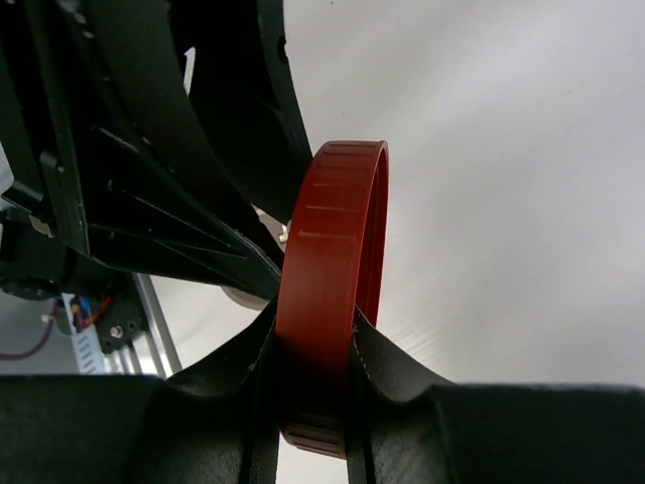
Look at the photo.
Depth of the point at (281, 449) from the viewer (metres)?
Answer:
About 0.081 m
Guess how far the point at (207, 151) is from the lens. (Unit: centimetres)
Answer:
About 10.3 cm
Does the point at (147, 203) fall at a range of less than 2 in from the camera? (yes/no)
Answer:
No
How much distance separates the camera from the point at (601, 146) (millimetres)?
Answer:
About 319 mm
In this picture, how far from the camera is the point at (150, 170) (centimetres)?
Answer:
About 10.9 cm
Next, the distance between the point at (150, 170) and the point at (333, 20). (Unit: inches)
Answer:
About 17.0 in
